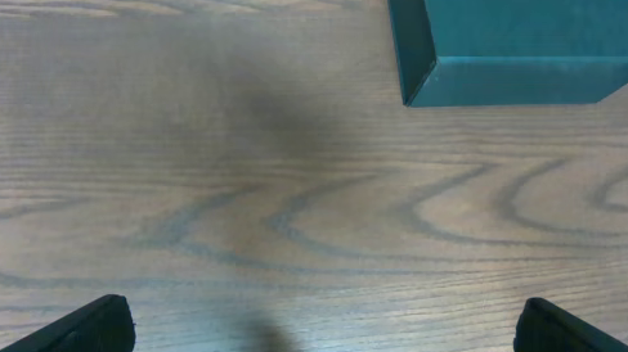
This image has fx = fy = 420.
Answer this for the image: the surface at column 73, row 257 closer to the camera than the surface at column 505, row 202? Write 1 for yes and 0 for no. -> 1
If I'm looking through this camera, how far away is the surface at column 245, row 292? Round it. Tell me briefly. -> Approximately 13 inches.
What depth does the camera see the surface at column 353, row 162 at? Round it. Tell me briefly. -> Close to 15 inches.
If I'm looking through this camera, how far away is the surface at column 149, row 207? Round it. Answer in a sentence. -> I'd estimate 14 inches.
